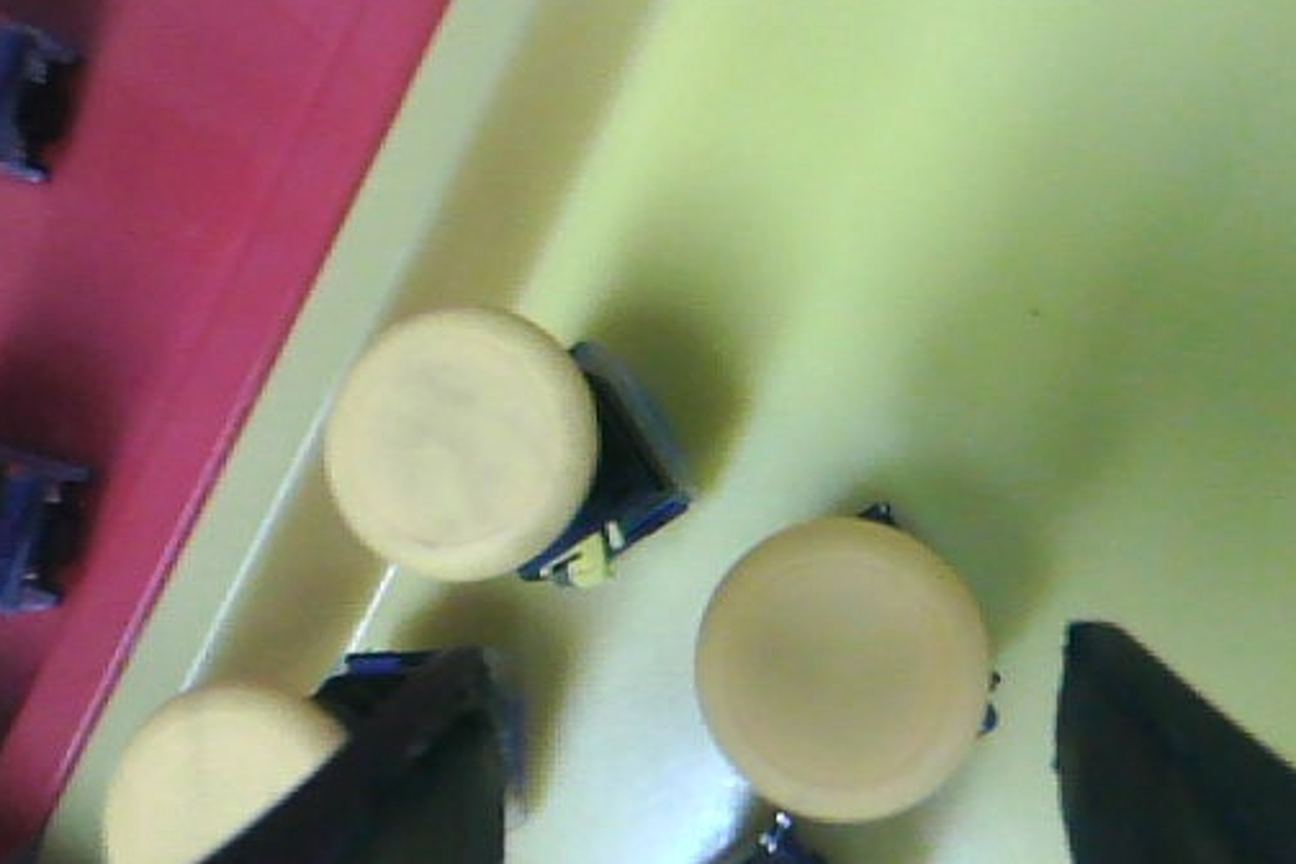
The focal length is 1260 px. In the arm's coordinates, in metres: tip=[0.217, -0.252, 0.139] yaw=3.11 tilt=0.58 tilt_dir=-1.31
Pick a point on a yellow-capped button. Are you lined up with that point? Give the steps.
Yellow-capped button: at (842, 646)
Spot straight below the gripper: (865, 703)
Offset right in the picture: about -0.002 m
Offset up in the picture: about 0.007 m
Picture right, in the arm's axes = (cos(yaw), sin(yaw)) = (cos(3.11), sin(3.11)) = (-1.000, 0.032)
Picture up, in the arm's axes = (-sin(yaw), cos(yaw)) = (-0.032, -1.000)
Move = offset right * picture right + offset up * picture up = -0.002 * (-1.000, 0.032) + 0.007 * (-0.032, -1.000) = (0.002, -0.007) m
New position = tip + move = (0.217, -0.252) + (0.002, -0.007) = (0.219, -0.259) m
Length of the move = sqrt(0.002^2 + (-0.007)^2) = 0.007 m
Lined up (within 0.02 m)? 0.007 < 0.02, so yes
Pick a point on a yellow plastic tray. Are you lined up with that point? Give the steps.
Yellow plastic tray: at (1089, 183)
Spot straight below the gripper: (865, 703)
Offset right in the picture: about 0.037 m
Offset up in the picture: about 0.090 m
Picture right, in the arm's axes = (cos(yaw), sin(yaw)) = (cos(3.11), sin(3.11)) = (-1.000, 0.032)
Picture up, in the arm's axes = (-sin(yaw), cos(yaw)) = (-0.032, -1.000)
Move = offset right * picture right + offset up * picture up = 0.037 * (-1.000, 0.032) + 0.090 * (-0.032, -1.000) = (-0.040, -0.089) m
New position = tip + move = (0.217, -0.252) + (-0.040, -0.089) = (0.177, -0.341) m
Length of the move = sqrt((-0.040)^2 + (-0.089)^2) = 0.098 m
Lined up (within 0.02 m)? 0.098 >= 0.02, so no
